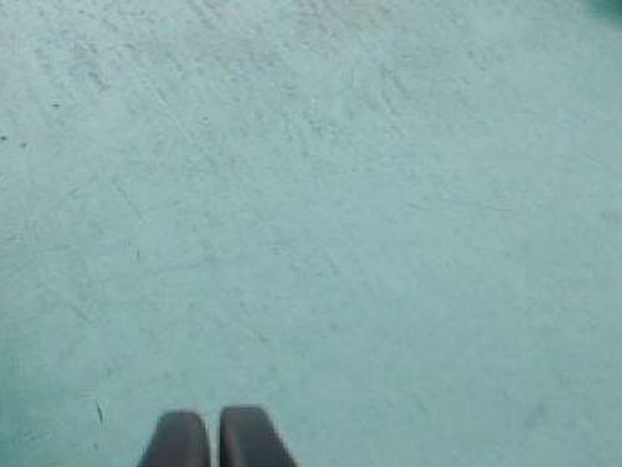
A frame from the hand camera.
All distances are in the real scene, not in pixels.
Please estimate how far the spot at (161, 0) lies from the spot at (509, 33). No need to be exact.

About 17 centimeters

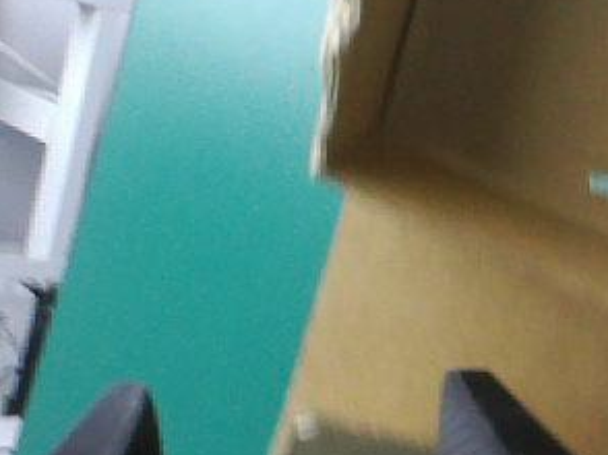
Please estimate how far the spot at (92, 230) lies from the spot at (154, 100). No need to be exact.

About 11 centimeters

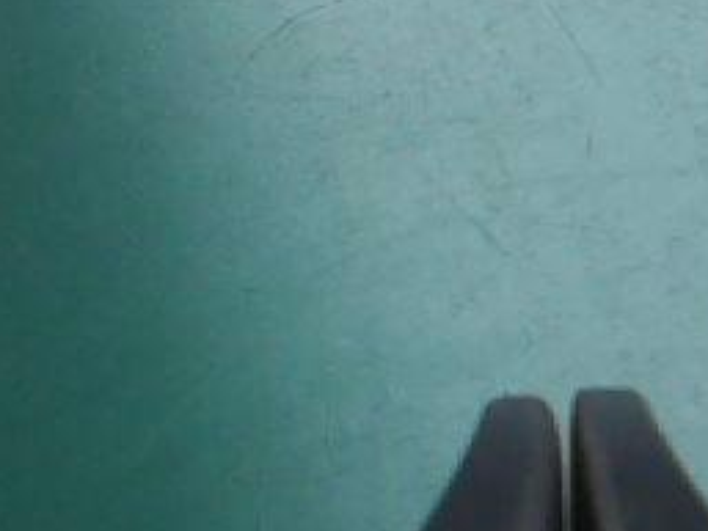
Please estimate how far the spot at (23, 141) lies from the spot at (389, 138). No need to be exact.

About 9 centimeters

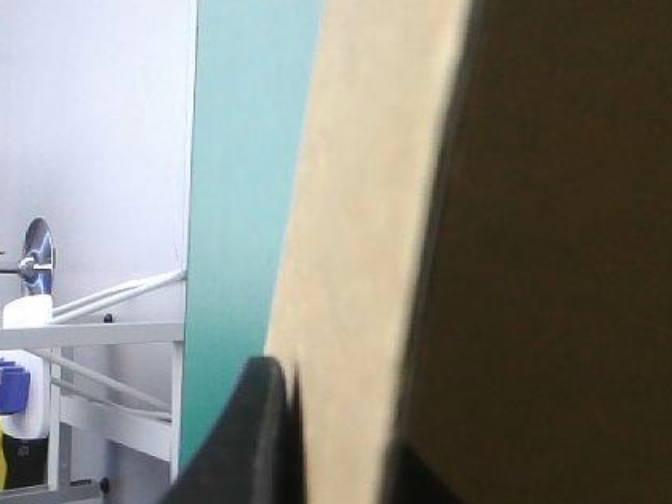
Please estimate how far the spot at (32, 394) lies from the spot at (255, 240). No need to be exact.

About 230 centimeters

